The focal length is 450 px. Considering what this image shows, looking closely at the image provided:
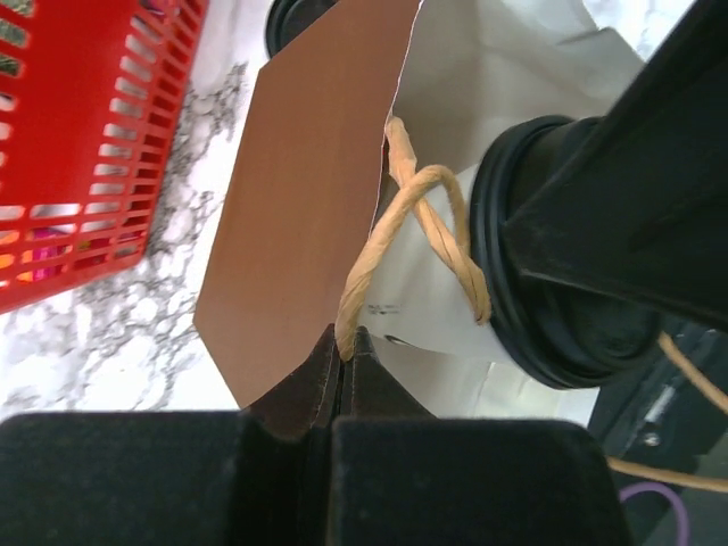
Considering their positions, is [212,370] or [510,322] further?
[212,370]

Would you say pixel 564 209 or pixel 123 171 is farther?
pixel 123 171

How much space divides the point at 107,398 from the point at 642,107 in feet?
1.72

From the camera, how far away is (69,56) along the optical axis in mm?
262

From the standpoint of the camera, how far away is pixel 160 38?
0.34 metres

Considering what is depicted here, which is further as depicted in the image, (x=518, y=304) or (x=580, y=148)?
(x=518, y=304)

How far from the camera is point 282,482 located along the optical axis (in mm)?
50

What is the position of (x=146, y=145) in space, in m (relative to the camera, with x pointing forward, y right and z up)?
(0.371, -0.185, 0.112)

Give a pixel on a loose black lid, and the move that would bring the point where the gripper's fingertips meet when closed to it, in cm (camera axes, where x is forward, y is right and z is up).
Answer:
[298, 17], offset (22.3, -5.1, 23.8)

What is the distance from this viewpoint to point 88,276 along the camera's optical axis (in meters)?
0.35

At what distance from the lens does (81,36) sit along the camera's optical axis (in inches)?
10.42

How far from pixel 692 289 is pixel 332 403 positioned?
68 mm

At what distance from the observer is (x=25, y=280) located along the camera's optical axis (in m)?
0.29

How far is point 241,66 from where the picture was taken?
0.41 meters

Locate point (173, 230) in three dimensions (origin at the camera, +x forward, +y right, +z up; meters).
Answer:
(0.433, -0.189, 0.047)

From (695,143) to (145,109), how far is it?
378 millimetres

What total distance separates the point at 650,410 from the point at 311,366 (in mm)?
406

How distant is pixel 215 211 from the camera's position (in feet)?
1.40
